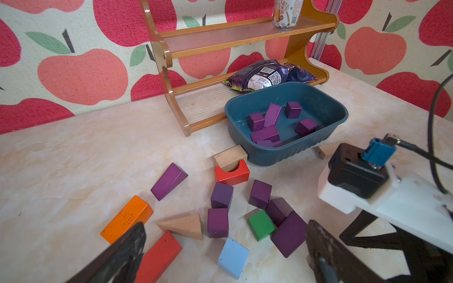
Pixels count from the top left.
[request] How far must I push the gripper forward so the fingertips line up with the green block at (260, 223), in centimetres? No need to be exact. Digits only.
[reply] 9
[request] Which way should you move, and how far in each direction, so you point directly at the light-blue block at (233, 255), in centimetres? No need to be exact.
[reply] 1 to the right and 12 down
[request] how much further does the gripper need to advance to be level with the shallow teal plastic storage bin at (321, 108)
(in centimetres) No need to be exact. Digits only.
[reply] 30
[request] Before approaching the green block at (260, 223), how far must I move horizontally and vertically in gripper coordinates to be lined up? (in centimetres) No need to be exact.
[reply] 5 to the right and 12 down
